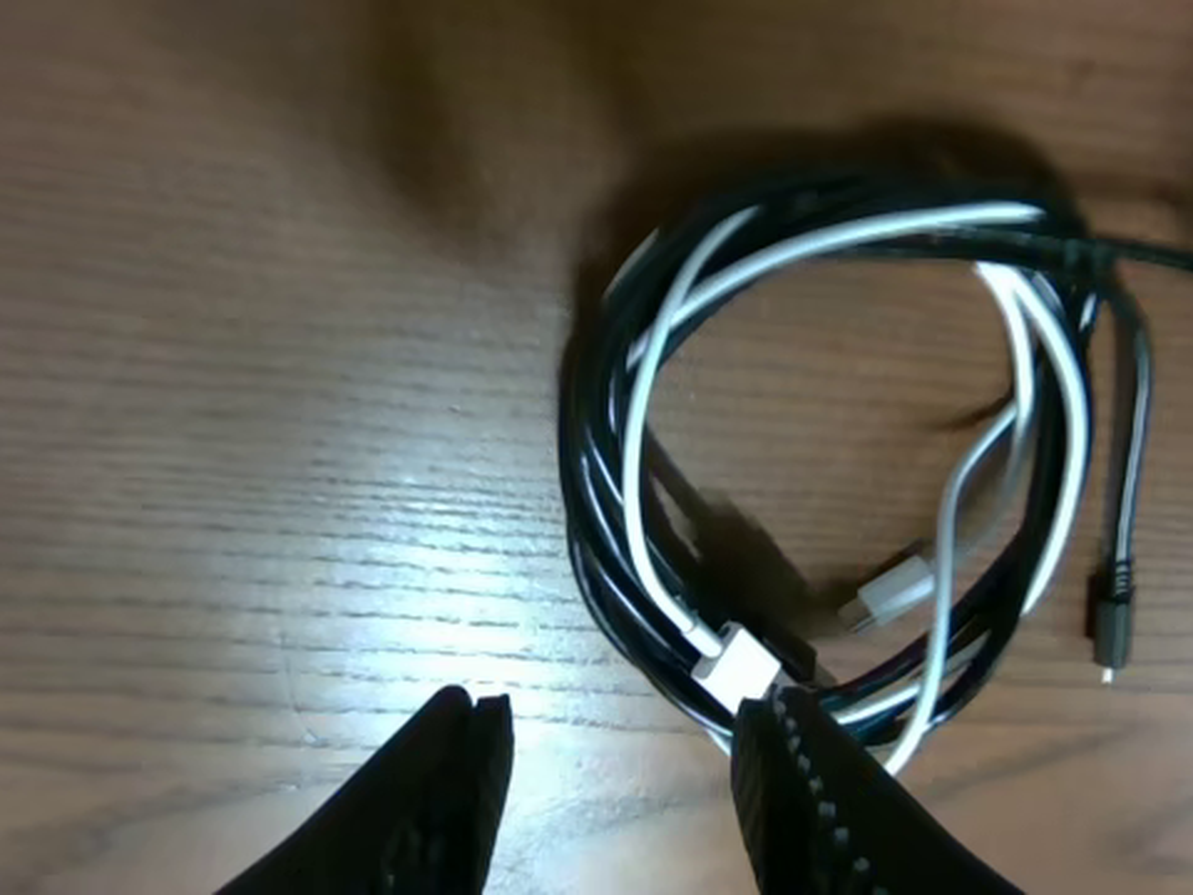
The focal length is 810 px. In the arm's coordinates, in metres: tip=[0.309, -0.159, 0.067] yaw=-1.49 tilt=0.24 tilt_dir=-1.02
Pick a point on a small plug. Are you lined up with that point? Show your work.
Small plug: pixel (1112, 580)
Going straight down, the gripper lands at: (540, 484)
Gap right in the picture: about 0.143 m
Gap up in the picture: about -0.034 m
Picture right, in the arm's axes = (cos(yaw), sin(yaw)) = (cos(-1.49), sin(-1.49)) = (0.081, -0.997)
Picture up, in the arm's axes = (-sin(yaw), cos(yaw)) = (0.997, 0.081)
Move = gap right * picture right + gap up * picture up = 0.143 * (0.081, -0.997) + (-0.034) * (0.997, 0.081) = (-0.022, -0.145) m
Goal = tip + move = (0.309, -0.159) + (-0.022, -0.145) = (0.287, -0.304) m
Length of the move = sqrt((-0.022)^2 + (-0.145)^2) = 0.147 m
Lined up (within 0.02 m)? 0.147 >= 0.02, so no
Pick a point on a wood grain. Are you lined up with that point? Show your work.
Wood grain: pixel (212, 220)
Going straight down, the gripper lands at: (540, 484)
Gap right in the picture: about -0.055 m
Gap up in the picture: about 0.054 m
Picture right, in the arm's axes = (cos(yaw), sin(yaw)) = (cos(-1.49), sin(-1.49)) = (0.081, -0.997)
Picture up, in the arm's axes = (-sin(yaw), cos(yaw)) = (0.997, 0.081)
Move = gap right * picture right + gap up * picture up = -0.055 * (0.081, -0.997) + 0.054 * (0.997, 0.081) = (0.049, 0.059) m
Goal = tip + move = (0.309, -0.159) + (0.049, 0.059) = (0.358, -0.100) m
Length of the move = sqrt(0.049^2 + 0.059^2) = 0.077 m
Lined up (within 0.02 m)? 0.077 >= 0.02, so no
